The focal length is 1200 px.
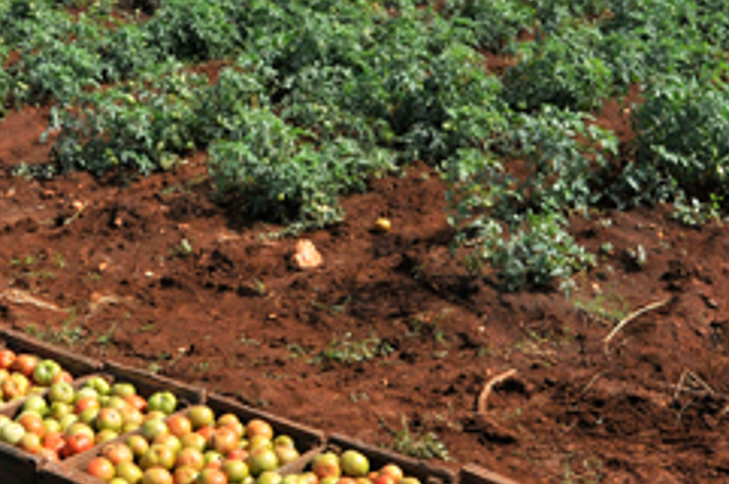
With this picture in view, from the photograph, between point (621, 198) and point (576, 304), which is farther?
point (621, 198)

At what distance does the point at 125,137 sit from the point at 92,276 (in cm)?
215

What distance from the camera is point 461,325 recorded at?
739cm

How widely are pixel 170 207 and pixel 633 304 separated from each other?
375 cm

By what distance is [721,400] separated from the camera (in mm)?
6699

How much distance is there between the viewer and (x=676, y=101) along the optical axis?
29.3 feet

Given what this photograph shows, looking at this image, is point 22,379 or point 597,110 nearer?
point 22,379

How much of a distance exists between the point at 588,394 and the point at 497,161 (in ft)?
9.13

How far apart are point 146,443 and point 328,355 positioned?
2173 mm

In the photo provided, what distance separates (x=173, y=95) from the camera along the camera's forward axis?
10.9m

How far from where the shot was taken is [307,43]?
39.7 ft

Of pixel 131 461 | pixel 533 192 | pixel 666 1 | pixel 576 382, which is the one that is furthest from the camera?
pixel 666 1

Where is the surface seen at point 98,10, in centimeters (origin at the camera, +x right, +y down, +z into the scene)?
(-345, -300, 1541)

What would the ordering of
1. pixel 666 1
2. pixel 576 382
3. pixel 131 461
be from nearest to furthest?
1. pixel 131 461
2. pixel 576 382
3. pixel 666 1

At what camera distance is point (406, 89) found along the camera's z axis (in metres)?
10.5

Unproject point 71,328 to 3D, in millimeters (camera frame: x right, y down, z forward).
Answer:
(-1862, 546, 7564)

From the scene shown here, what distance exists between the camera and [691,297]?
7.74 meters

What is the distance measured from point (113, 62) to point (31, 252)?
14.4ft

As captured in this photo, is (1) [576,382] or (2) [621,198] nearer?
(1) [576,382]

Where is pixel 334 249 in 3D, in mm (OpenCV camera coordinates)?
(-221, 54, 8646)

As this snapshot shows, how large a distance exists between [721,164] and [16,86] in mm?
7085

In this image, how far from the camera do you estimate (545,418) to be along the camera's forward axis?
21.3 ft

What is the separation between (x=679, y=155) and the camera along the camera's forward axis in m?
8.91
